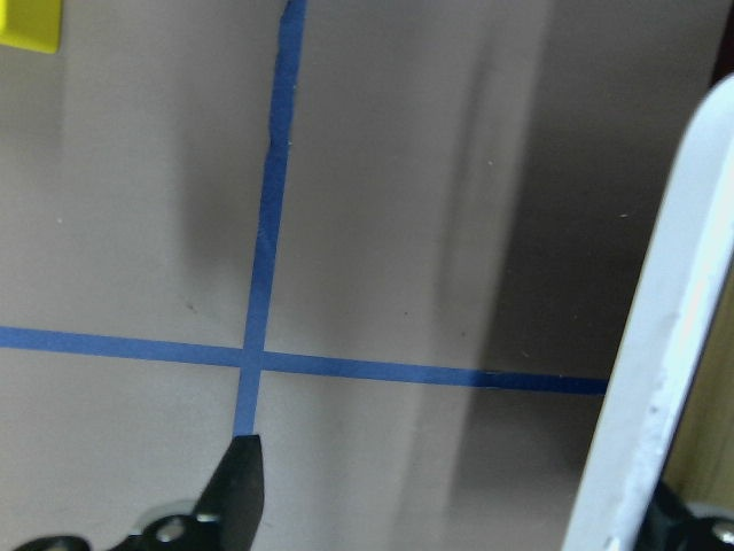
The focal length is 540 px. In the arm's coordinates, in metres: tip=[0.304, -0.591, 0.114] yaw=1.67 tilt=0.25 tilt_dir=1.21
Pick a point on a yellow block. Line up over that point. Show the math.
Yellow block: at (29, 22)
Where the gripper would land: (350, 281)
Error right in the picture ≈ -0.114 m
Error up in the picture ≈ 0.115 m
Picture right, in the arm's axes = (cos(yaw), sin(yaw)) = (cos(1.67), sin(1.67)) = (-0.099, 0.995)
Picture up, in the arm's axes = (-sin(yaw), cos(yaw)) = (-0.995, -0.099)
Move = error right * picture right + error up * picture up = -0.114 * (-0.099, 0.995) + 0.115 * (-0.995, -0.099) = (-0.103, -0.125) m
Goal = tip + move = (0.304, -0.591) + (-0.103, -0.125) = (0.201, -0.716) m
Length of the move = sqrt((-0.103)^2 + (-0.125)^2) = 0.162 m
Lined up to begin with (within 0.02 m)? 0.162 >= 0.02, so no
